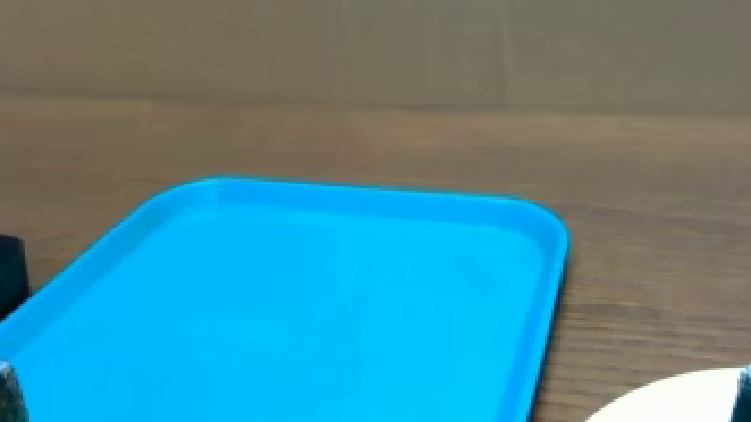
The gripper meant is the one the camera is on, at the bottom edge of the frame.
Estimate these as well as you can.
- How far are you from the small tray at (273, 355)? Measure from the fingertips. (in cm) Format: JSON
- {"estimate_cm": 30.0}
